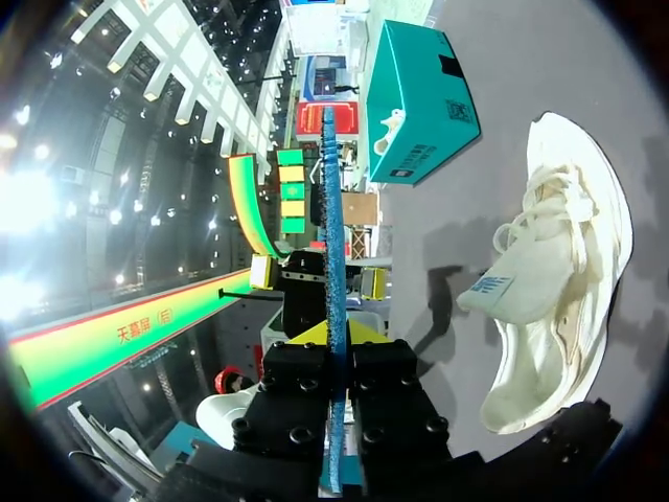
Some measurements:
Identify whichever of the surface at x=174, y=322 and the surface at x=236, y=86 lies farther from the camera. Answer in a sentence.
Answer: The surface at x=236, y=86 is deeper.
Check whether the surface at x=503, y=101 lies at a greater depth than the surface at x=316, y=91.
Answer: Nope.
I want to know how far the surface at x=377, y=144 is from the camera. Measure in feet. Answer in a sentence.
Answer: It's roughly 1.8 ft from the lens.
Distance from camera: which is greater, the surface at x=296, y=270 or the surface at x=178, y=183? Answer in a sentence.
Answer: That's the surface at x=178, y=183.
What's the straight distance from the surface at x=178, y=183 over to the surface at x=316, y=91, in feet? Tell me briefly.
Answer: Approximately 17.5 ft.
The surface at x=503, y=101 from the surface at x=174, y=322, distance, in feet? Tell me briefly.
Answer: Somewhere around 21.6 ft.
